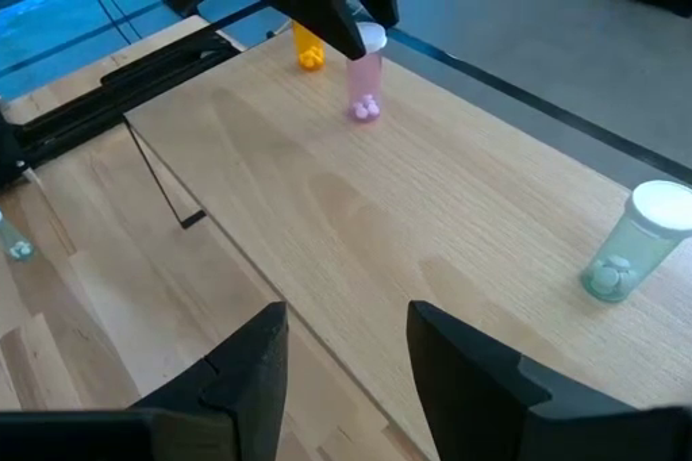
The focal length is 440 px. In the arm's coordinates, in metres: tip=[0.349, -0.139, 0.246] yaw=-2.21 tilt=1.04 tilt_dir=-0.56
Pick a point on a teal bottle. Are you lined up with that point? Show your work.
Teal bottle: at (635, 246)
Going straight down, the gripper lands at: (369, 438)
Gap right in the image ≈ 0.121 m
Gap up in the image ≈ 0.062 m
Image right, in the arm's axes = (cos(yaw), sin(yaw)) = (cos(-2.21), sin(-2.21)) = (-0.597, -0.803)
Image up, in the arm's axes = (-sin(yaw), cos(yaw)) = (0.803, -0.597)
Move = gap right * image right + gap up * image up = 0.121 * (-0.597, -0.803) + 0.062 * (0.803, -0.597) = (-0.022, -0.134) m
Target = tip + move = (0.349, -0.139) + (-0.022, -0.134) = (0.327, -0.273) m
Distance to move = sqrt((-0.022)^2 + (-0.134)^2) = 0.136 m
Lined up (within 0.02 m)? 0.136 >= 0.02, so no
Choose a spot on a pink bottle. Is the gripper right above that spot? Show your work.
Pink bottle: at (365, 79)
Going straight down, the gripper lands at: (369, 438)
Gap right in the image ≈ 0.017 m
Gap up in the image ≈ 0.226 m
Image right, in the arm's axes = (cos(yaw), sin(yaw)) = (cos(-2.21), sin(-2.21)) = (-0.597, -0.803)
Image up, in the arm's axes = (-sin(yaw), cos(yaw)) = (0.803, -0.597)
Move = gap right * image right + gap up * image up = 0.017 * (-0.597, -0.803) + 0.226 * (0.803, -0.597) = (0.171, -0.149) m
Target = tip + move = (0.349, -0.139) + (0.171, -0.149) = (0.520, -0.288) m
Distance to move = sqrt(0.171^2 + (-0.149)^2) = 0.227 m
Lined up (within 0.02 m)? 0.227 >= 0.02, so no
